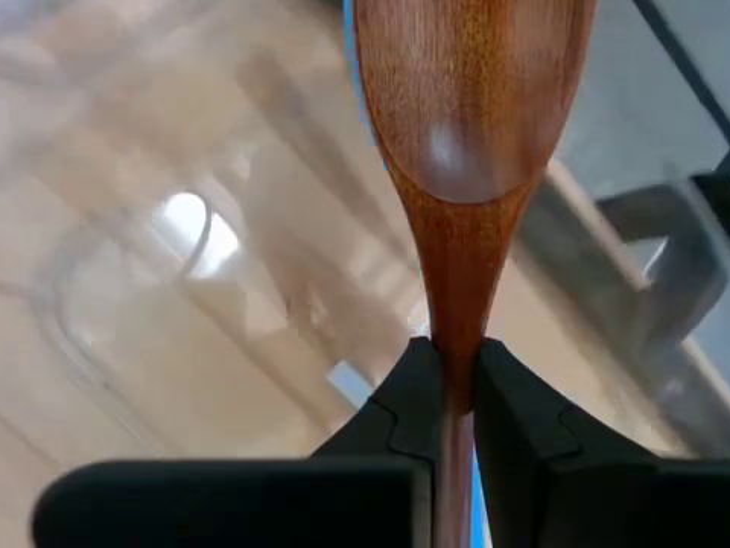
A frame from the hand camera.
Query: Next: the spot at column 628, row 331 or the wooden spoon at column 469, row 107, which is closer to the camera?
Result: The wooden spoon at column 469, row 107 is in front.
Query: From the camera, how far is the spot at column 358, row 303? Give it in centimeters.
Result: Maybe 19.0 cm.
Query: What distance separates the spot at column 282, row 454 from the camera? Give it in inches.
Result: 6.9 in.
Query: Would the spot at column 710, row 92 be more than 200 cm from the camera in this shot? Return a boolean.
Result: false
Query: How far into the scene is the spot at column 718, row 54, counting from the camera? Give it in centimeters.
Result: Somewhere near 150.0 cm.
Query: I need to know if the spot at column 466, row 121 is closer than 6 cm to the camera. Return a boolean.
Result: false
